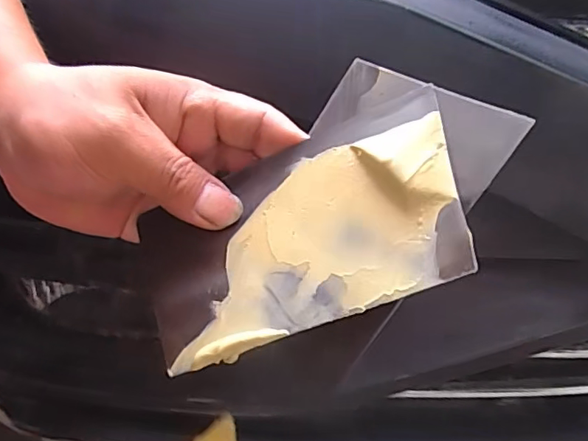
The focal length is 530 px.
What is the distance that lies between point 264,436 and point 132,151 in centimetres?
28.8

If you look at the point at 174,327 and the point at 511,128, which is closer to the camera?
the point at 511,128

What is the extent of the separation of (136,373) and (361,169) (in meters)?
0.283

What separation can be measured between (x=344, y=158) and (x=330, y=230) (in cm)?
3.0

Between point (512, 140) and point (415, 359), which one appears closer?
point (512, 140)

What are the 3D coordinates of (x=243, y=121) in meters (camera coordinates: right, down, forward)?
(-0.021, -0.042, 0.223)

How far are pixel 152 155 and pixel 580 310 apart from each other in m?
0.303

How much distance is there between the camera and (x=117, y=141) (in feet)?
0.641

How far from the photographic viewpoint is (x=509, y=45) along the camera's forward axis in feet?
1.018

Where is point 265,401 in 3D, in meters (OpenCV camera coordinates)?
(-0.021, 0.133, 0.391)

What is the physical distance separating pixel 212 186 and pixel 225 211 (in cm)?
1.2

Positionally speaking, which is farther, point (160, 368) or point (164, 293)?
point (160, 368)

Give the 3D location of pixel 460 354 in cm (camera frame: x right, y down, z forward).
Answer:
(11.6, 9.4, 37.8)

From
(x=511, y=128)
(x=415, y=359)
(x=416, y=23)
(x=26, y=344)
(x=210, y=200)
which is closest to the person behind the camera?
(x=511, y=128)

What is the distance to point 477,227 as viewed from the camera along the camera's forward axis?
0.337 meters

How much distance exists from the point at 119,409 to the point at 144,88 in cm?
29.4

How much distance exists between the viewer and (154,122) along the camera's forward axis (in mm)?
212

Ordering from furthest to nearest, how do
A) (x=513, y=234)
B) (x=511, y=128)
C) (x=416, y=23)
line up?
1. (x=513, y=234)
2. (x=416, y=23)
3. (x=511, y=128)

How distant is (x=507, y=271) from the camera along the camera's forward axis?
36.0cm

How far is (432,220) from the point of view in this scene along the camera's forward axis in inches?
7.86

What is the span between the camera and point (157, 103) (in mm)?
211

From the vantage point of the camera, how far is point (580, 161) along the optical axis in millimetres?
360

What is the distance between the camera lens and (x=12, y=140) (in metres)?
0.203
